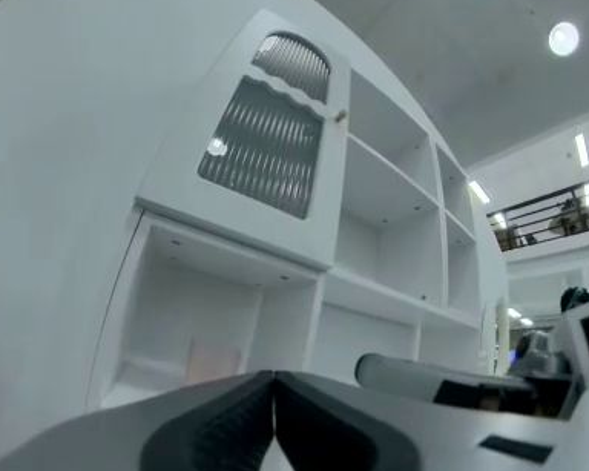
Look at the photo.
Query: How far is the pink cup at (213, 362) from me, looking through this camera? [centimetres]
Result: 44.7
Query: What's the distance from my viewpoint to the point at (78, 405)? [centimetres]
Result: 15.5
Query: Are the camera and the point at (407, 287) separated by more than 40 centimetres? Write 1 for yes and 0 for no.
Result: 1
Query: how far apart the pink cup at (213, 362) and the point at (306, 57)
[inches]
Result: 29.8
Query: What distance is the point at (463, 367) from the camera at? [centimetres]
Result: 63.6
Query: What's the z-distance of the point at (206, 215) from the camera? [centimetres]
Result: 28.4
